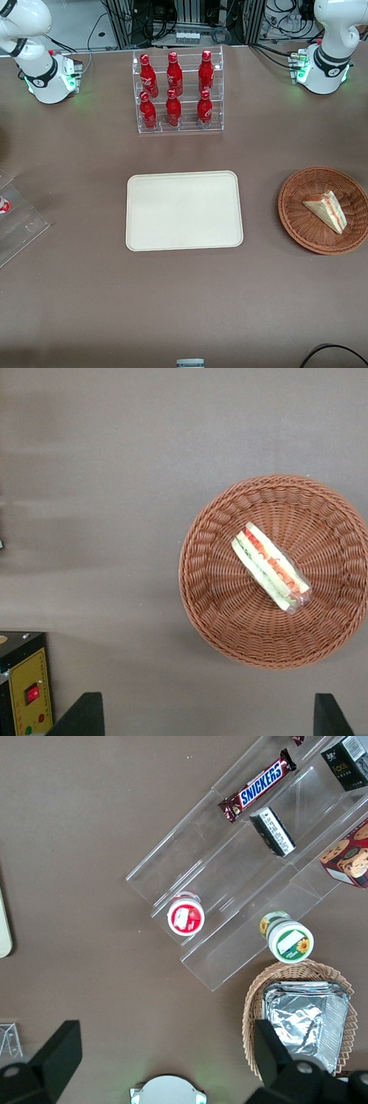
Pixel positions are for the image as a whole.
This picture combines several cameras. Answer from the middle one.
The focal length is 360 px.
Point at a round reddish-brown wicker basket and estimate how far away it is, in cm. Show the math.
Pixel: (208, 621)
Opposite edges: (277, 475), (277, 668)
Span in the image = 668 - 475 = 193 px
Actual span ~ 28.8 cm
Depth = focal length * actual span / span in the image = 360 * 28.8 / 193 = 53.7 cm
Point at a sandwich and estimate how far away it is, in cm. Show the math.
Pixel: (271, 568)
Opposite edges: (256, 580), (285, 555)
Span in the image = sqrt((285 - 256)**2 + (580 - 555)**2) = 38 px
Actual span ~ 5.1 cm
Depth = focal length * actual span / span in the image = 360 * 5.1 / 38 = 48.3 cm
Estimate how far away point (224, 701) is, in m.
0.633
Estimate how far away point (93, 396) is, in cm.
54.1
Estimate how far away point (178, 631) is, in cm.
61.0
